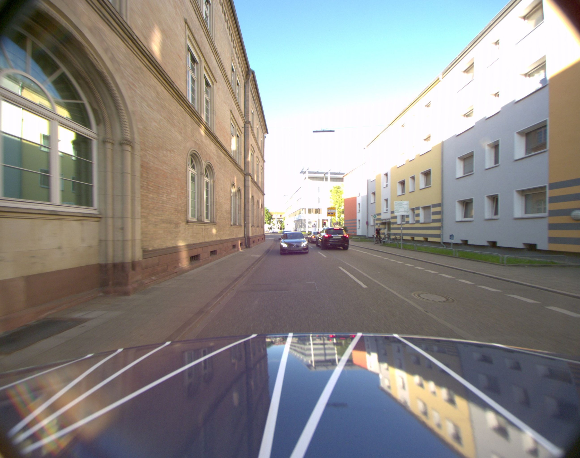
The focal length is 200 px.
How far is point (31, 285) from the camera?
10.7 ft

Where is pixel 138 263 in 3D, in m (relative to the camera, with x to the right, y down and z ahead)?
(-3.66, 0.78, 4.87)

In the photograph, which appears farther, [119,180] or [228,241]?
[228,241]

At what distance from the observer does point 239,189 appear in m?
14.6

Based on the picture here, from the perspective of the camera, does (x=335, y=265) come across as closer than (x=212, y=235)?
Yes

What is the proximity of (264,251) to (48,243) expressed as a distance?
12313 millimetres

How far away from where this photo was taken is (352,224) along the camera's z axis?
1464 inches

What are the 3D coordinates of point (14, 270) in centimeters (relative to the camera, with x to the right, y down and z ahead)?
(-417, 59, 308)

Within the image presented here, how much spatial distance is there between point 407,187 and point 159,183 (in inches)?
750

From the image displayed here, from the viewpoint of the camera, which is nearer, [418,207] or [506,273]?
[506,273]

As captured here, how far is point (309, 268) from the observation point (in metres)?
8.52

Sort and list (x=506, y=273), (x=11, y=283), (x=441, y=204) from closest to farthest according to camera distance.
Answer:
(x=11, y=283)
(x=506, y=273)
(x=441, y=204)

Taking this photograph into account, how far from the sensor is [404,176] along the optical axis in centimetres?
1877

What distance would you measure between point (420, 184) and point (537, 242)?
888cm

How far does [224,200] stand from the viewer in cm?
1144

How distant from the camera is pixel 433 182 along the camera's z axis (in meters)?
15.2

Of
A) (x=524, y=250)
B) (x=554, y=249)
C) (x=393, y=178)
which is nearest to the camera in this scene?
(x=554, y=249)

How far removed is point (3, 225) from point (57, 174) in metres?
1.36

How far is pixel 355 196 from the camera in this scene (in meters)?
36.2

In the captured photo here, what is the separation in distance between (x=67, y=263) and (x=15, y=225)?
100cm

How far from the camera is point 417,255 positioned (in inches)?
465

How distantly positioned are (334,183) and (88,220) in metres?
72.6

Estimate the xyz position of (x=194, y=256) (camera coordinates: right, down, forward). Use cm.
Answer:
(-364, 95, 766)
